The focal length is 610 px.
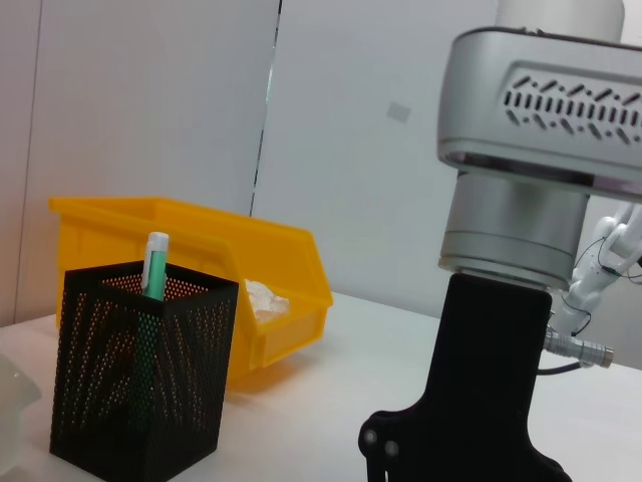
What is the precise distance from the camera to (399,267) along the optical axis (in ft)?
2.767

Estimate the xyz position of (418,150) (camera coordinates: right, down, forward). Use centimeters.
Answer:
(13.9, -12.5, 81.6)

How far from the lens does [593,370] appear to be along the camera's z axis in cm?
70.1

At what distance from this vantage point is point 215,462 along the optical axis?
38.0cm

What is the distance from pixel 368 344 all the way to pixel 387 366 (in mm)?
61

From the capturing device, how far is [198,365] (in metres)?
0.354

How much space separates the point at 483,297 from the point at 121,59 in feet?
1.622

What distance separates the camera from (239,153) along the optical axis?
33.43 inches

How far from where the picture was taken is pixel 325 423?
1.499 ft

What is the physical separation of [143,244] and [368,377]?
23.6 centimetres

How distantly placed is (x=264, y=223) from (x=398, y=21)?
15.28 inches

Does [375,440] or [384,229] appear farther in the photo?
[384,229]

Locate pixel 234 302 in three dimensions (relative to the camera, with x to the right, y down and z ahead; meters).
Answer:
(-0.049, 0.036, 0.373)

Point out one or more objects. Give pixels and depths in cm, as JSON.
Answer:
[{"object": "trash can", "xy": [201, 241], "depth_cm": 45.7}, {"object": "paper ball", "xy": [264, 299], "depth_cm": 52.8}, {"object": "stick", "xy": [156, 263], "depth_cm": 38.1}, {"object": "holder", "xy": [140, 377], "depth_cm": 32.6}]

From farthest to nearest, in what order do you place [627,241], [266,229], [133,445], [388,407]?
[627,241] > [266,229] > [388,407] > [133,445]

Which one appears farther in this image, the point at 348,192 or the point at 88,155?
the point at 348,192

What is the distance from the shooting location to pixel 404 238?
2.743 ft

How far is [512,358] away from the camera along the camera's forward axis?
0.805ft
